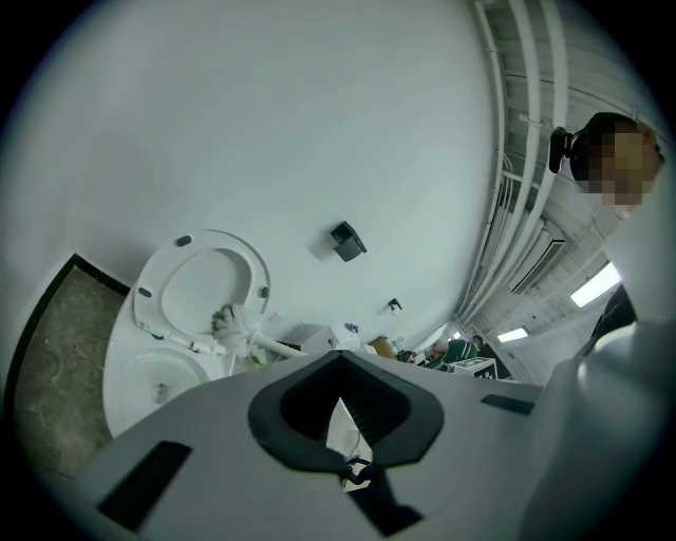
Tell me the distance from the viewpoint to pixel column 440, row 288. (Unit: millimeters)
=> Around 2028 millimeters.
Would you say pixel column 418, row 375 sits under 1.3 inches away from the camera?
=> no
